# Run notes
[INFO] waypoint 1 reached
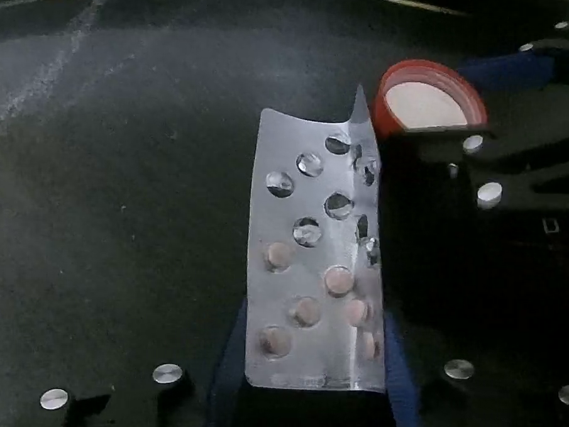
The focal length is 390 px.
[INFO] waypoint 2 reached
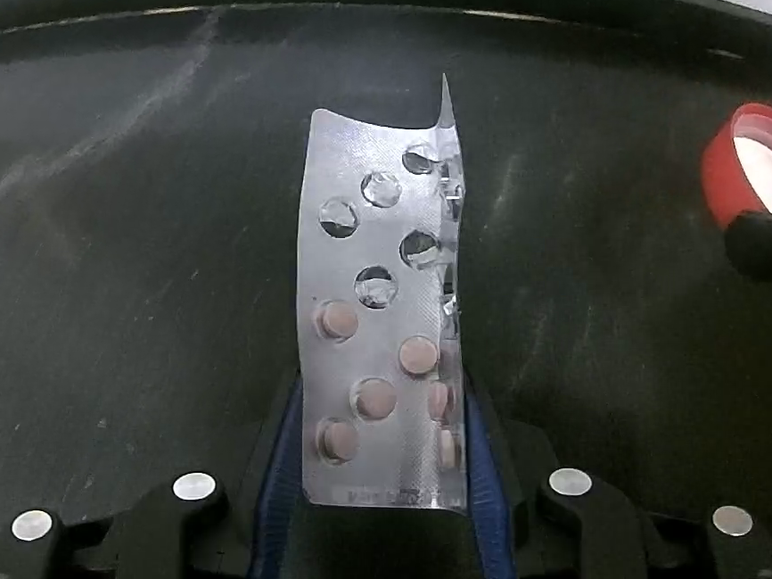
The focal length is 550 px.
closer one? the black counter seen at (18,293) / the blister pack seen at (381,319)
blister pack
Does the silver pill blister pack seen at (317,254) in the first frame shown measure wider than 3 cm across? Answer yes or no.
yes
